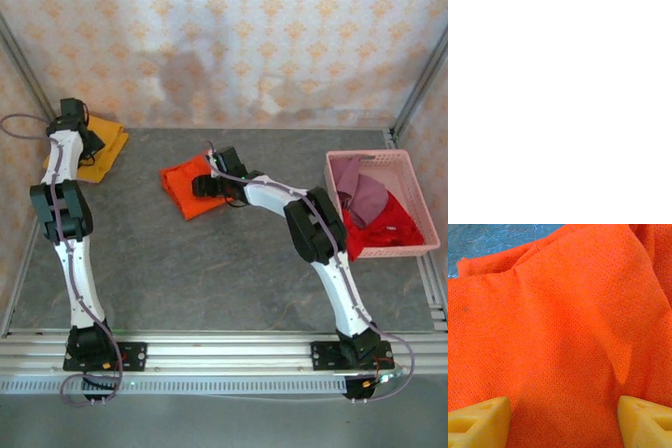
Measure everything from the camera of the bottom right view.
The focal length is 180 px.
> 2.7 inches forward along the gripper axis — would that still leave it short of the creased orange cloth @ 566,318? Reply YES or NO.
NO
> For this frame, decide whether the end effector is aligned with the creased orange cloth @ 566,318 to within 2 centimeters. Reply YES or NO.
NO
